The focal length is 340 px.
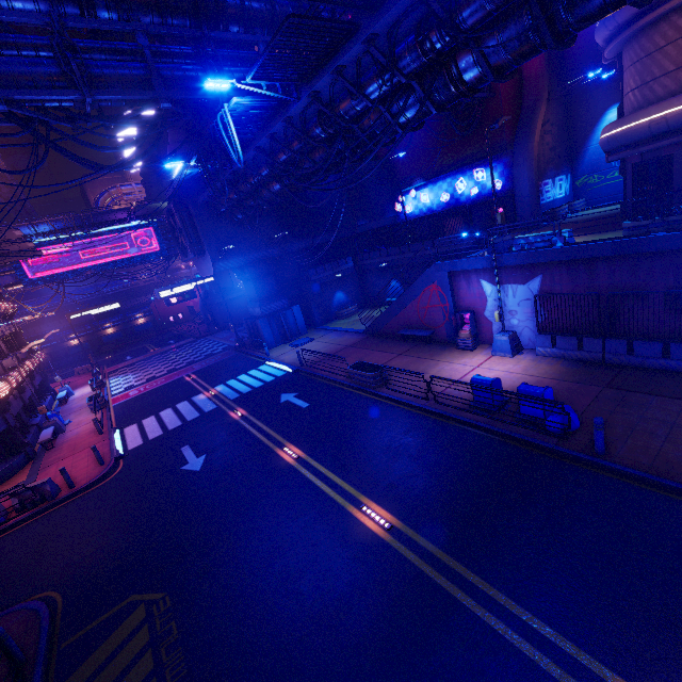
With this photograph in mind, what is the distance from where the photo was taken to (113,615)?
28.7 ft

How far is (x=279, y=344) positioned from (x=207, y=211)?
11.7 metres

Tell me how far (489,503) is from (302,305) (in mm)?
25674

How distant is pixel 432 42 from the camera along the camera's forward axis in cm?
902

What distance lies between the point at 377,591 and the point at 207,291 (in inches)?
1828

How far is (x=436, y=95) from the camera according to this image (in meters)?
10.6

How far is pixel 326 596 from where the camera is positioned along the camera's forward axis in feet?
25.4

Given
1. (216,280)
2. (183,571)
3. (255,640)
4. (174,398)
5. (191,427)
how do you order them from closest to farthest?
(255,640) < (183,571) < (191,427) < (174,398) < (216,280)

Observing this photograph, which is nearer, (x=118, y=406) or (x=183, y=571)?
(x=183, y=571)

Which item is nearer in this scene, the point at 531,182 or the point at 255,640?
the point at 255,640

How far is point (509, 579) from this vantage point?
23.2ft

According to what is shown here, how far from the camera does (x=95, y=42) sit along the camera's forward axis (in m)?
12.6

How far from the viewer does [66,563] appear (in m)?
11.0

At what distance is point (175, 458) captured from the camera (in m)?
15.7

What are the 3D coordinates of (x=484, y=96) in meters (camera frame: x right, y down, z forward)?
(10.35, -17.66, 24.62)

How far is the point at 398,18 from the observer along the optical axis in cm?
894

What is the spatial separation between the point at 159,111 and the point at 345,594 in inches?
715

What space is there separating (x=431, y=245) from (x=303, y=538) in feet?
73.6

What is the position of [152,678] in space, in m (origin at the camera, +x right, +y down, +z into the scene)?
(-3.90, 7.00, 7.08)

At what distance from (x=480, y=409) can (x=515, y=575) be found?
617cm

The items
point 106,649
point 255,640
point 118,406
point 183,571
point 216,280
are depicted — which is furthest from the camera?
point 216,280

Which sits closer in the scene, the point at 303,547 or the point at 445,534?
the point at 445,534

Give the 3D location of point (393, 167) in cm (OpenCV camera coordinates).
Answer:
(537, -1761, 3469)
